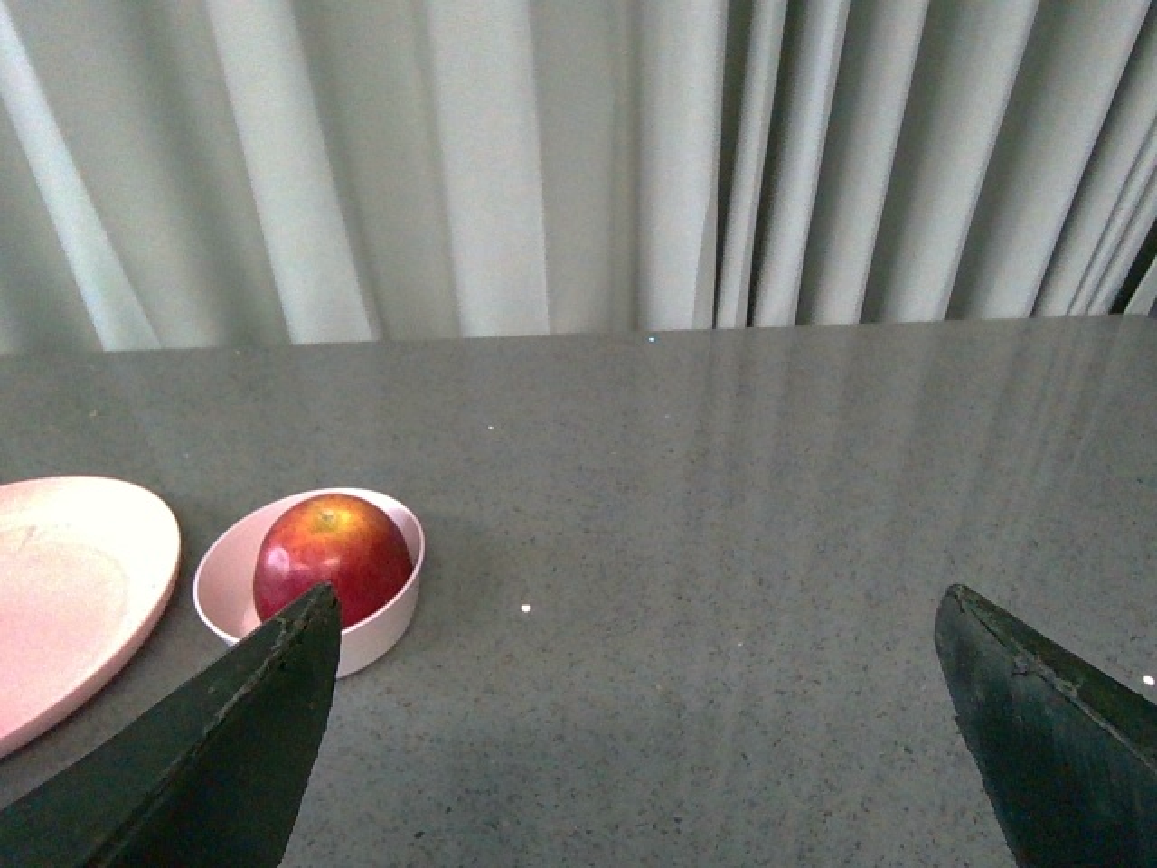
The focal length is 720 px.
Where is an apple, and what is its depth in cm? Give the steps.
Location: (331, 537)
Endpoints: (258, 554), (410, 564)
Apparent size = sqrt((410 - 258)^2 + (564 - 554)^2) = 152 px
Real size ≈ 7.5 cm
Depth = focal length * real size / apparent size = 720 * 7.5 / 152 = 35.5 cm
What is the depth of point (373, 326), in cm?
72.4
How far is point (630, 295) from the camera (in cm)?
72.0
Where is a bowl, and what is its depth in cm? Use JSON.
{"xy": [223, 583], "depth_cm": 38.6}
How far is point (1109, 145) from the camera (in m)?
0.628
